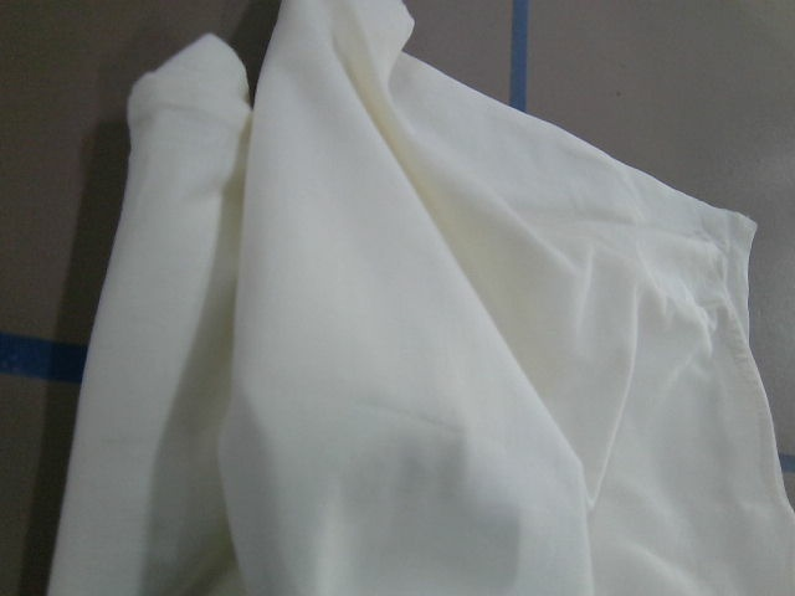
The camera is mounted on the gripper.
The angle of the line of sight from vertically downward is 35°.
